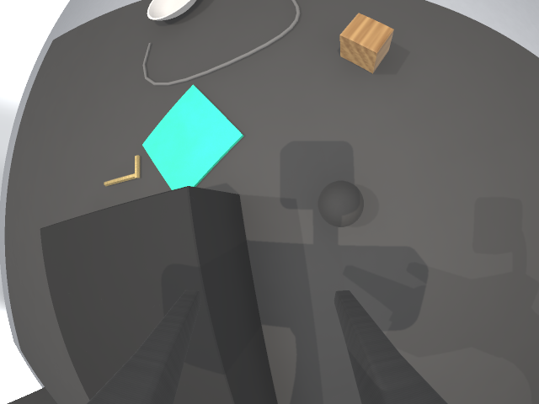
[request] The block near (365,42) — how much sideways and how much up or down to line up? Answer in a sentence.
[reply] For the TCP to aim directly at the block near (365,42), the required in-plane correction is 6.9 cm right and 13.0 cm up.
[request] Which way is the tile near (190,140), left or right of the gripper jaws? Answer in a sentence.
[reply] With respect to the fingers, the tile near (190,140) is located on the left.
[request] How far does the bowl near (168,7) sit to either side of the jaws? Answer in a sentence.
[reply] Centering the tool tip on the bowl calls for a sideways translation of 13.1 cm left.
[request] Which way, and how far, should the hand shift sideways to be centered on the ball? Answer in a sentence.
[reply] The off-center distance of the ball from the gripper centerline is 4.3 cm right.
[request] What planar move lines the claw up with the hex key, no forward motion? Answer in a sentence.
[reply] Aiming the tool tip at the hex key without moving forward requires 14.5 cm left and 2.1 cm up.
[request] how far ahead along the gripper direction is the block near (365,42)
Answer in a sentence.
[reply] The block near (365,42) lies ahead of the gripper tips, along the gripper axis, by 9.0 cm.
